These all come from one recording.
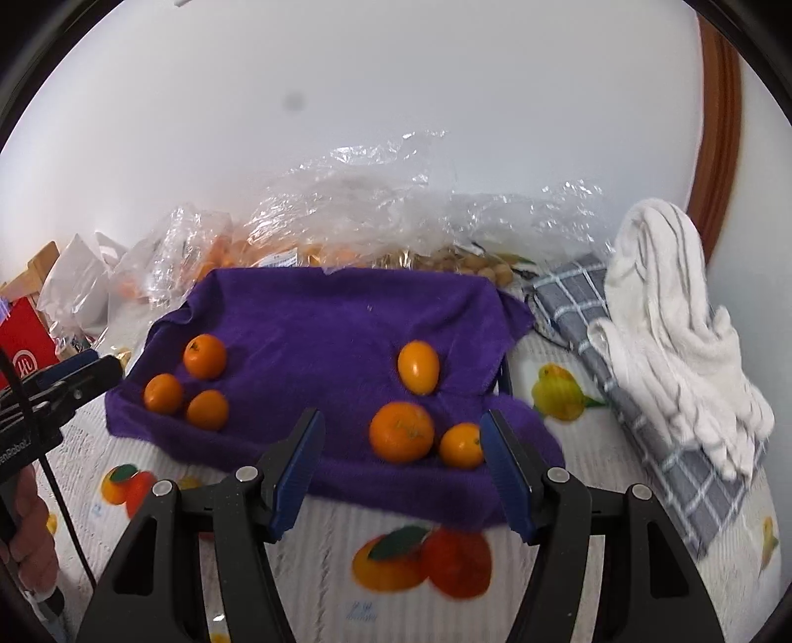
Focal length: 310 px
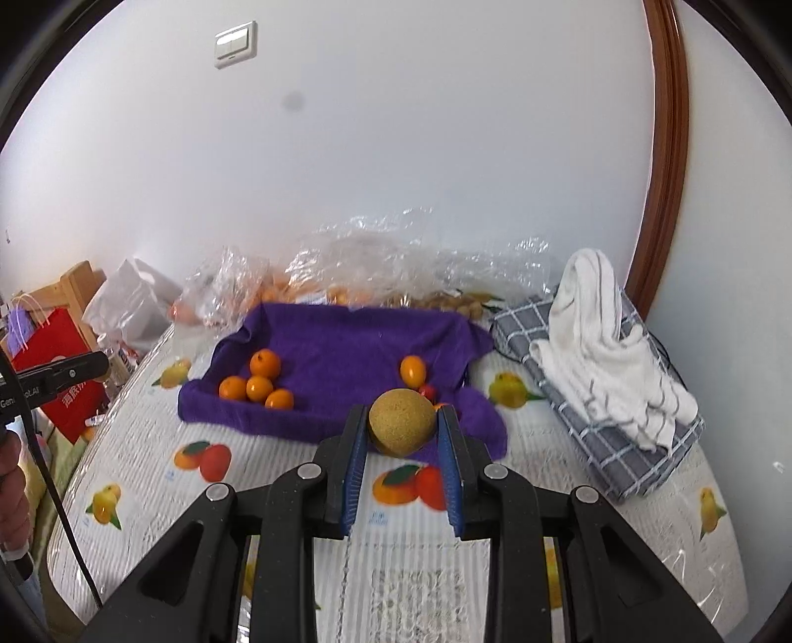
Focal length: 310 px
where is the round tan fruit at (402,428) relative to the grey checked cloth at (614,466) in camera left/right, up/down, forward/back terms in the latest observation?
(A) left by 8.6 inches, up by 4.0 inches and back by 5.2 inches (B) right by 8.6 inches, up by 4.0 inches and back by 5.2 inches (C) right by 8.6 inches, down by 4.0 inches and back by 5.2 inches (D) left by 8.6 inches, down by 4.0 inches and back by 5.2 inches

(A) left by 8.6 inches, up by 4.0 inches and back by 5.2 inches

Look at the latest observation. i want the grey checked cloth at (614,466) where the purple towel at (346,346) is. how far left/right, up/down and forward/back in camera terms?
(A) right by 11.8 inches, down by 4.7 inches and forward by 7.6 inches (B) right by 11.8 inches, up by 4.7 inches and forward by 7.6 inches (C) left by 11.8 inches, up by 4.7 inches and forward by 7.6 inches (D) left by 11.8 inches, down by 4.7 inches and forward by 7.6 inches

(C) left by 11.8 inches, up by 4.7 inches and forward by 7.6 inches

